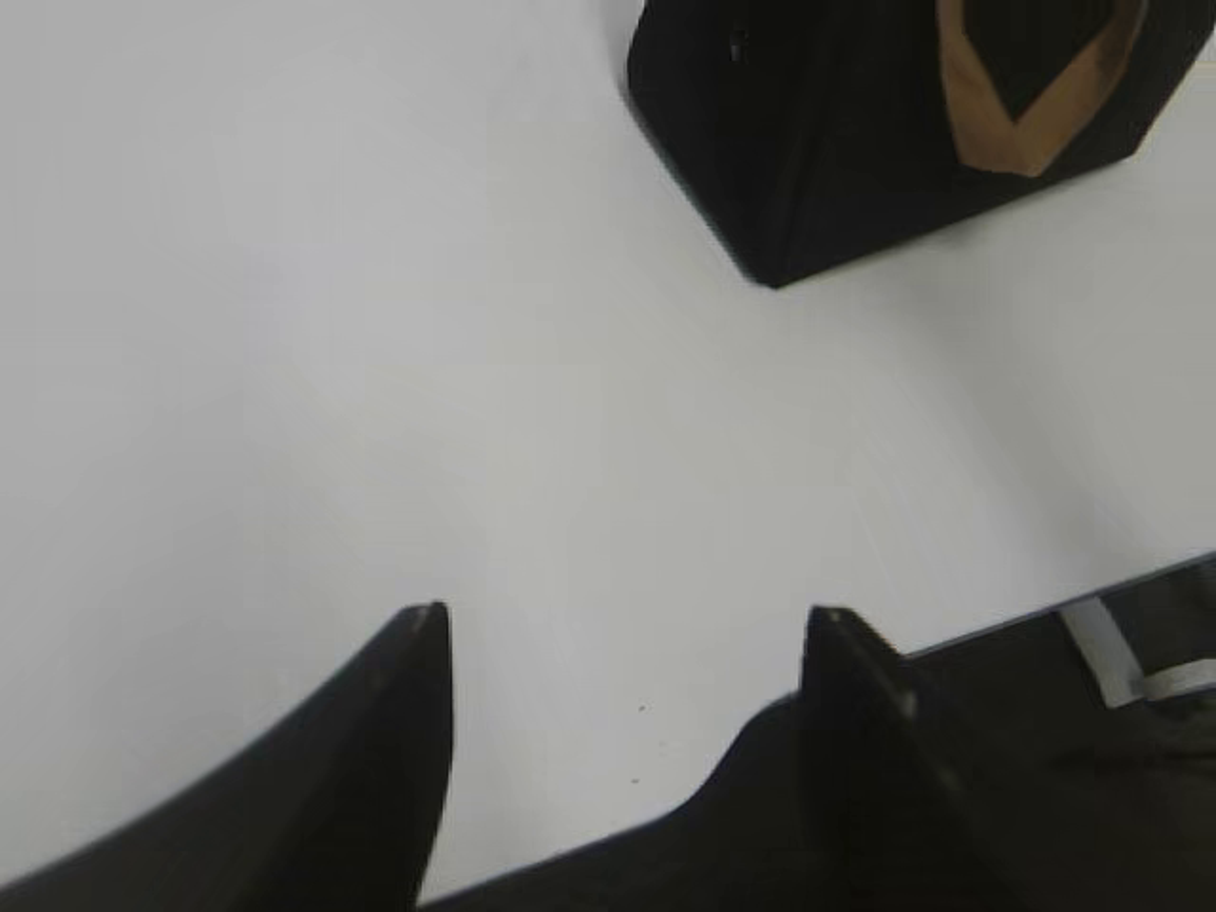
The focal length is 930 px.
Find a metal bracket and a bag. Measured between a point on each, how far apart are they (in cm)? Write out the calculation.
Metal bracket: pixel (1112, 658), depth ≈ 35.9 cm
Bag: pixel (855, 133), depth ≈ 37.9 cm
Offset across the image ≈ 22.6 cm
Depth offset = 37.9 - 35.9 = 2.0 cm
Straight-line distance = √(offset across the image² + depth offset²) = √(22.6² + 2.0²) = 22.7 cm
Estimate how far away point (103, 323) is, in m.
0.381
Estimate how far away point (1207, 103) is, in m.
0.539
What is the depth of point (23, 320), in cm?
37.7
